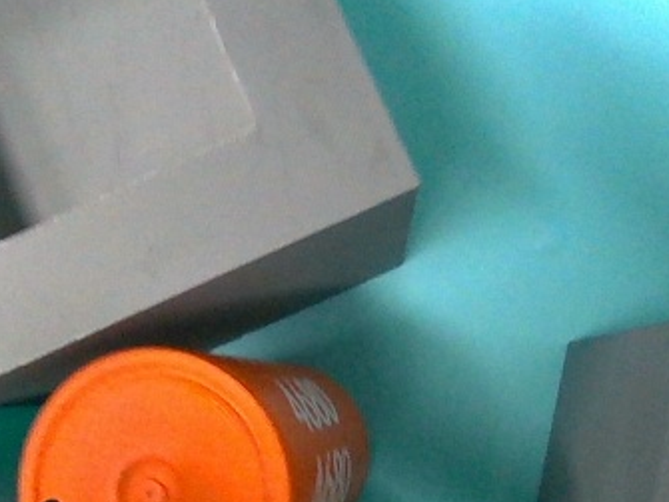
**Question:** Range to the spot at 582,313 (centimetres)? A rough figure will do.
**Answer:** 20 centimeters

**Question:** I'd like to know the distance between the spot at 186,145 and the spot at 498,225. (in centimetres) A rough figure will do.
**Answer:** 10 centimeters

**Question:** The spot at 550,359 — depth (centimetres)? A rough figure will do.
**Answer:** 20 centimeters

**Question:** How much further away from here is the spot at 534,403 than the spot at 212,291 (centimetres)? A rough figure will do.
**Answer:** 6 centimeters

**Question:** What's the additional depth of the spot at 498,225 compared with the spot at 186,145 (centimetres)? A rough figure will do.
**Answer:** 7 centimeters

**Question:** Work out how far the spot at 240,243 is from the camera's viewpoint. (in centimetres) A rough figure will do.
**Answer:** 13 centimeters

